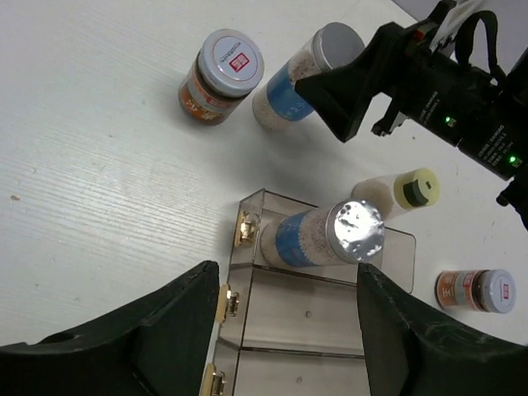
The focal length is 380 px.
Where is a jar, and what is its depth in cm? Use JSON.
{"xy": [226, 71], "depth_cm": 34.9}
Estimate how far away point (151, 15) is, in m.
0.416
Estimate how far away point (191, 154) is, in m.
0.421
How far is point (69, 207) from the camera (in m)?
0.354
